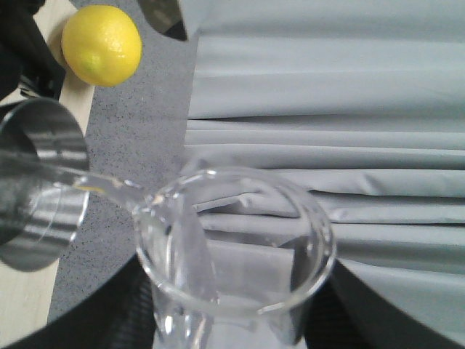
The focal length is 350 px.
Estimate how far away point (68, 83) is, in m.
0.330
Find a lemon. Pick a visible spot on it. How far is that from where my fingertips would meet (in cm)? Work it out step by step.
Where the fingertips would meet: pixel (237, 263), depth ≈ 11.7 cm
Lemon: pixel (100, 38), depth ≈ 29.0 cm
Ahead = object depth - fingertip depth = 29.0 - 11.7 = 17.3 cm
Right of the fingertips ≈ -10.9 cm
Down from the fingertips ≈ -13.6 cm
Straight-line distance = √(ahead² + right² + down²) = √(17.3² + (-10.9)² + (-13.6)²) = 24.6 cm
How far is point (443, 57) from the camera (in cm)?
71.1
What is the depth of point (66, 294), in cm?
37.8
